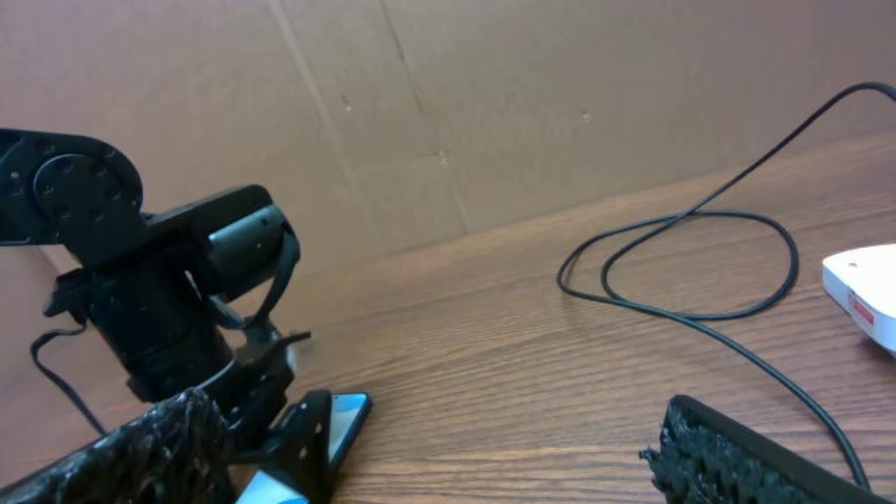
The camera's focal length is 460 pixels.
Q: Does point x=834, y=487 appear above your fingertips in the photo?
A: No.
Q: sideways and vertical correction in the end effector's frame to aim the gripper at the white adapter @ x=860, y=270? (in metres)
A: 0.274 m to the right, 0.065 m down.
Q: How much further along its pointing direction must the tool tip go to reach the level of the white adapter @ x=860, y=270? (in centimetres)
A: About 19.5 cm.
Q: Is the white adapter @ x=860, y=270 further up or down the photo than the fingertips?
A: Up.
